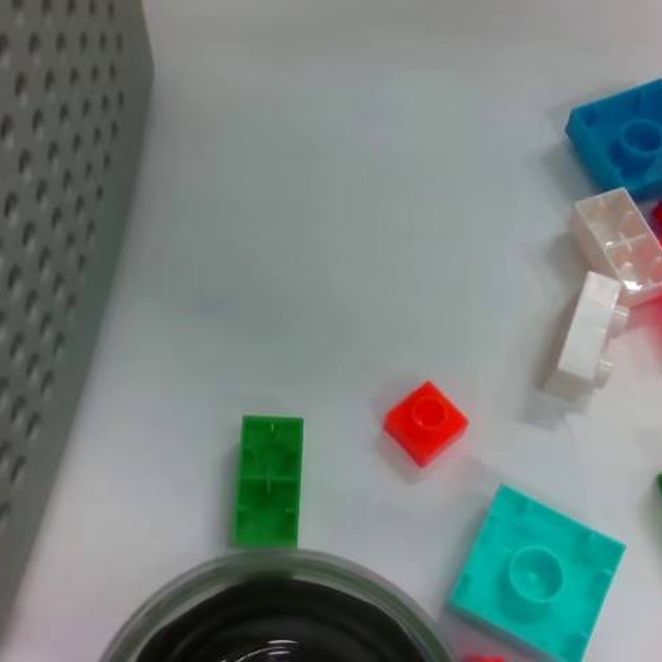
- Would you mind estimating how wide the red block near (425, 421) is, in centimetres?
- 1.7 cm
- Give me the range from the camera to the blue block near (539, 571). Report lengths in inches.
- 7.8 in
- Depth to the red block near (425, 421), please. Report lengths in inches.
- 8.5 in
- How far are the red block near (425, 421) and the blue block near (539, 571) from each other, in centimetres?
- 4.4 cm
